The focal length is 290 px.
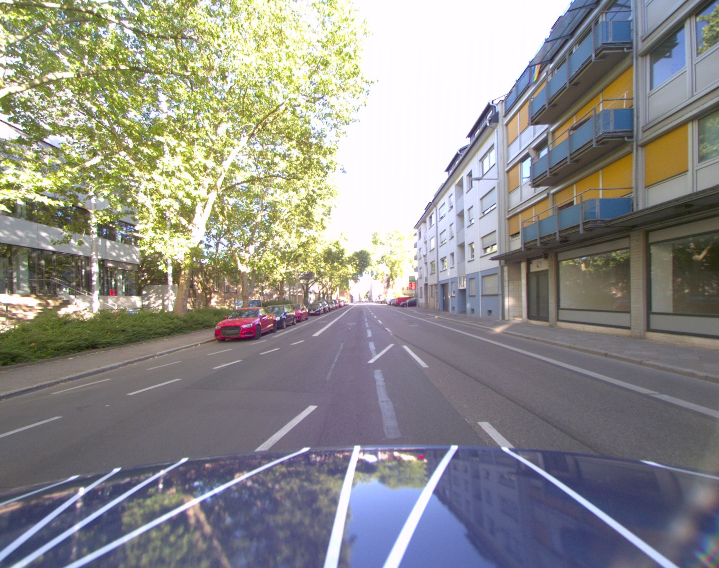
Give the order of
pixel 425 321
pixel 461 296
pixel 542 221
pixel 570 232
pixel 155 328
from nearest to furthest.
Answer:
pixel 570 232 < pixel 155 328 < pixel 542 221 < pixel 425 321 < pixel 461 296

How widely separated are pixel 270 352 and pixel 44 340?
6.33 m

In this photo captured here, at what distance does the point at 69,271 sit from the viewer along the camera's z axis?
2676 centimetres

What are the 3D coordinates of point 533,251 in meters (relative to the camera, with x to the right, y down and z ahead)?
(7.97, -1.43, 13.32)

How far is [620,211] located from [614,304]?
226 inches

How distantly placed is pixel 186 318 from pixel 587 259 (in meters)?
18.4

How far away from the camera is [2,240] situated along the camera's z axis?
56.8 feet

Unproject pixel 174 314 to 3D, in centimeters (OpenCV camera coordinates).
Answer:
(-954, 162, 1465)

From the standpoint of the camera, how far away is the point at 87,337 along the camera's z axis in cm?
923

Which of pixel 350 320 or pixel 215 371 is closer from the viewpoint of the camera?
pixel 215 371

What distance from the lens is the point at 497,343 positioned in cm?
1053

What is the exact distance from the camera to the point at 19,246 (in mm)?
18179

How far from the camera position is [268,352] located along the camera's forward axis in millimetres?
9623

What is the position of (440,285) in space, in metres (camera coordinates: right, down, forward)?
(9.07, 0.25, 32.12)

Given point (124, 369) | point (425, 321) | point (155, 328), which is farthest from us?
point (425, 321)

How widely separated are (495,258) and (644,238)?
7670 mm

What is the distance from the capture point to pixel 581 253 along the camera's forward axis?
11.6m

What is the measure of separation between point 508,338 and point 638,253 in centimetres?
501

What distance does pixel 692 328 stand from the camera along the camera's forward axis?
765 centimetres

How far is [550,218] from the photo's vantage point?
530 inches

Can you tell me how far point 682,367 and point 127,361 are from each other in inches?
565

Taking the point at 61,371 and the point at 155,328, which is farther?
the point at 155,328
